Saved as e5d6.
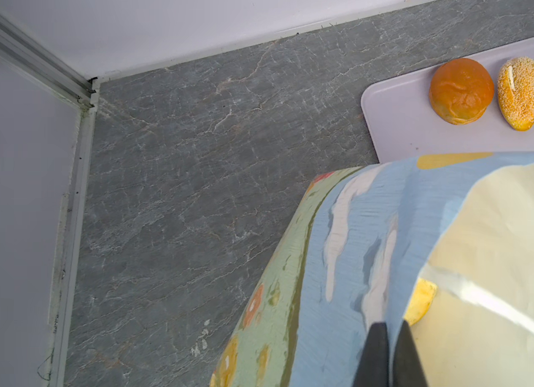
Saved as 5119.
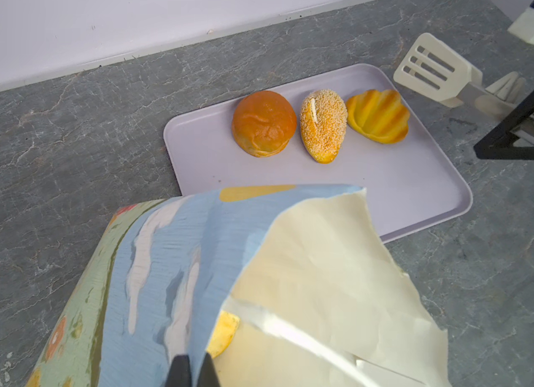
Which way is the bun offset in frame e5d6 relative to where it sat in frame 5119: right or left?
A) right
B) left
A
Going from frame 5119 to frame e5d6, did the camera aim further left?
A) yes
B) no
A
